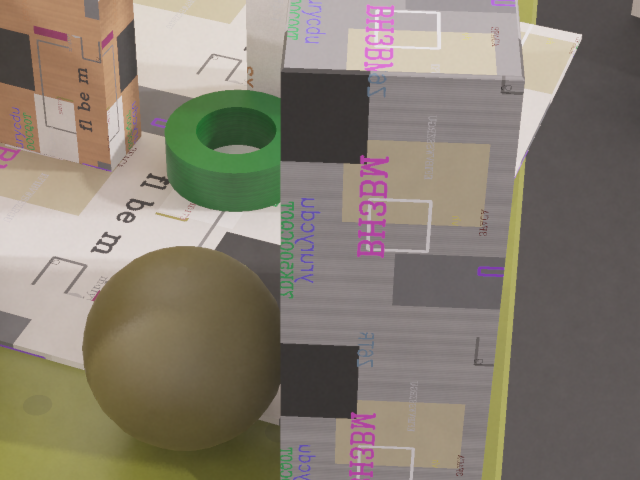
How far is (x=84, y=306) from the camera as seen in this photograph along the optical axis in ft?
2.035

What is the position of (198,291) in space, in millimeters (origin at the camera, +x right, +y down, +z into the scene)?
(-38, 16, 528)

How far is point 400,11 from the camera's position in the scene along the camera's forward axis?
42.3cm

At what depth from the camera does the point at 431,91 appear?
405 millimetres

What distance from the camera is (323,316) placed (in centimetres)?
45.2

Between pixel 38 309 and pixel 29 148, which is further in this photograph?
pixel 29 148

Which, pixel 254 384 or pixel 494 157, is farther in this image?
pixel 254 384

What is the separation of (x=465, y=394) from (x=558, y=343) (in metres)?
1.260

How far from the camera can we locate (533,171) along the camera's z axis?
193.3 centimetres

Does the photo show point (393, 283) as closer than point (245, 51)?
Yes

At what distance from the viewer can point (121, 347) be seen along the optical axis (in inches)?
20.74

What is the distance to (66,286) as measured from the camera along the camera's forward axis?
0.629 meters

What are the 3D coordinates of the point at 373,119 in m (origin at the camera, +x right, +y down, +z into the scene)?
(0.013, -0.029, 0.411)

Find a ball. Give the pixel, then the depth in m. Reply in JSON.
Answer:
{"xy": [183, 348], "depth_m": 0.522}

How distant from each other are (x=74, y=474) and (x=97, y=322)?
2.26 inches

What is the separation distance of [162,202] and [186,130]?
0.030 meters

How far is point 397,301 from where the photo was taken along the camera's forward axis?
44.7cm

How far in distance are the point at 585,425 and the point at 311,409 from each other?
1.183 meters
